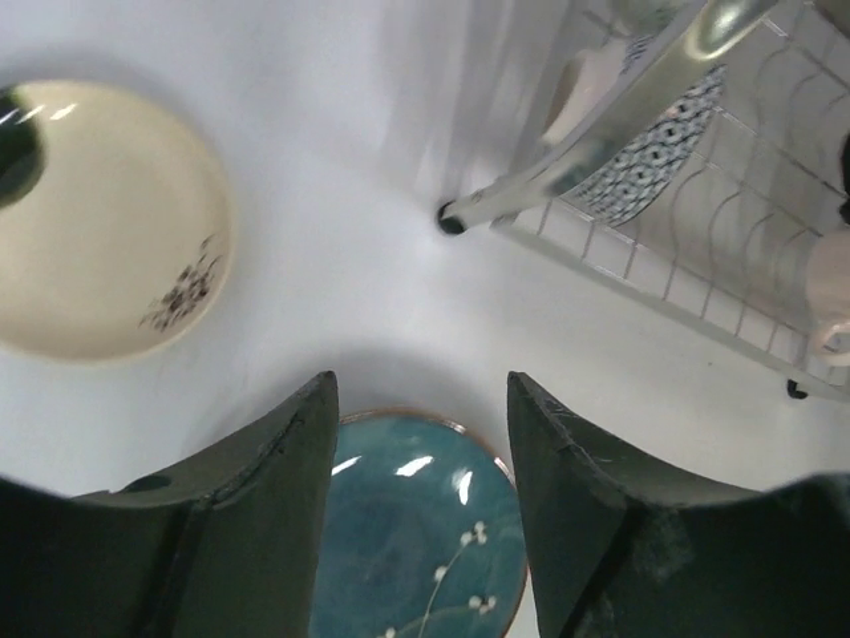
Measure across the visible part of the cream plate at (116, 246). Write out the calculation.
Real span: about 14.9 cm
Edge pixels: (116, 89), (116, 358)
Apparent span = 358 - 89 = 269 px
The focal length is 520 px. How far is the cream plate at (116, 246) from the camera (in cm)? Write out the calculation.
Distance from the camera = focal length * real span / apparent span = 520 * 14.9 / 269 = 28.8 cm
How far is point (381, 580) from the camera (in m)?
0.350
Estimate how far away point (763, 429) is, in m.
0.476
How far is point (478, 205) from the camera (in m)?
0.313
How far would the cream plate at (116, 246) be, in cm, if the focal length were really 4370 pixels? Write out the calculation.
Distance from the camera = focal length * real span / apparent span = 4370 * 14.9 / 269 = 242.1 cm
